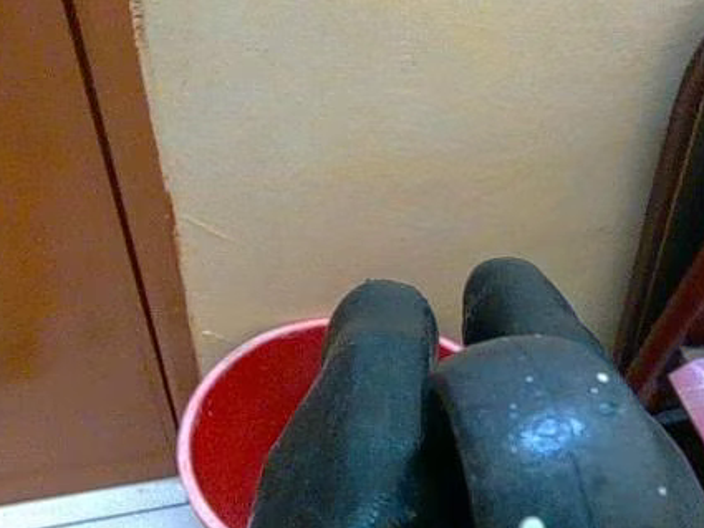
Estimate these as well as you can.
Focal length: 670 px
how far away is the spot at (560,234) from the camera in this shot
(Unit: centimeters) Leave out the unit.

64.0

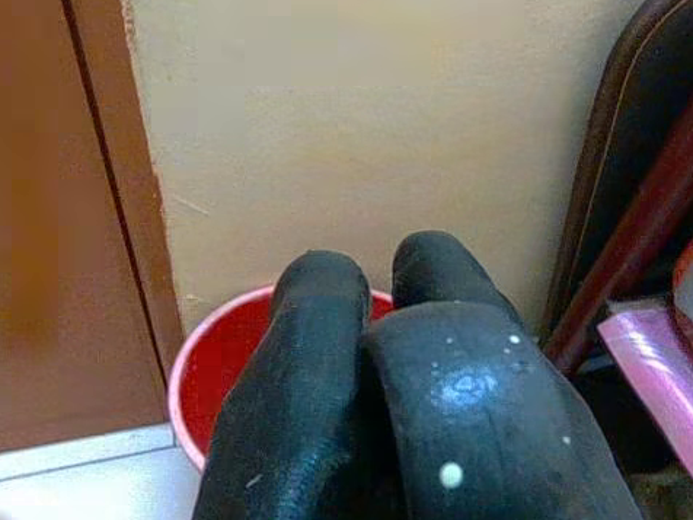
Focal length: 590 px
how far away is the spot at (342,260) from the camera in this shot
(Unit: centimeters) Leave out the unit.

9.2

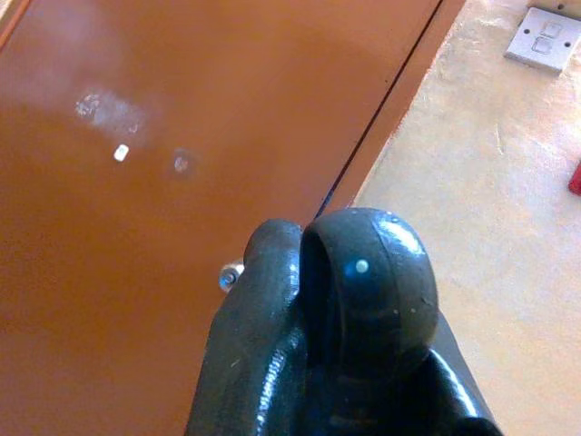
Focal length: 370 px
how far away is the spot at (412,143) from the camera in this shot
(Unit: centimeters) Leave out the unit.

56.7

